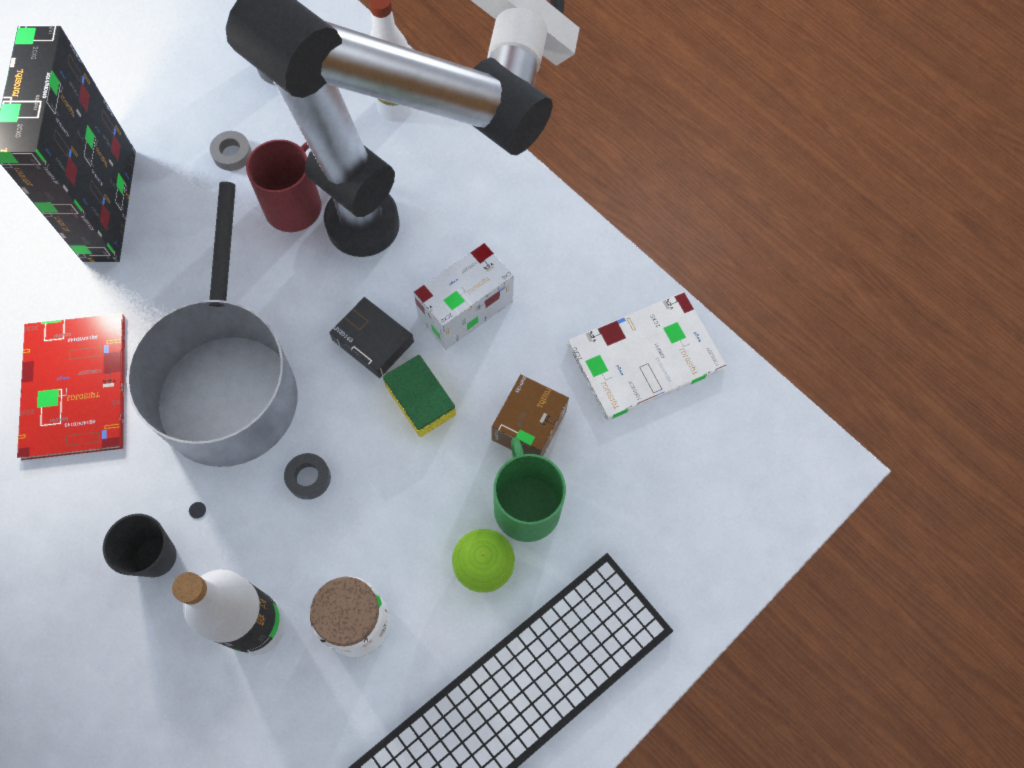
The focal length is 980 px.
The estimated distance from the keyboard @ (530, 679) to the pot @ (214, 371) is sixty-one centimetres.
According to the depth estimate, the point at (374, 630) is one hundred sixteen centimetres from the camera.
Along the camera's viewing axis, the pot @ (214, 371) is one hundred thirty-eight centimetres out.
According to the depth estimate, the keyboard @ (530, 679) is one hundred twenty-three centimetres from the camera.
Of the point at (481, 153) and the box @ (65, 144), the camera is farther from the point at (481, 153).
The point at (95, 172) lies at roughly one hundred thirty-six centimetres from the camera.
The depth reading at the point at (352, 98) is one hundred fifty-five centimetres.
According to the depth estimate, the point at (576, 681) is one hundred twenty-three centimetres from the camera.
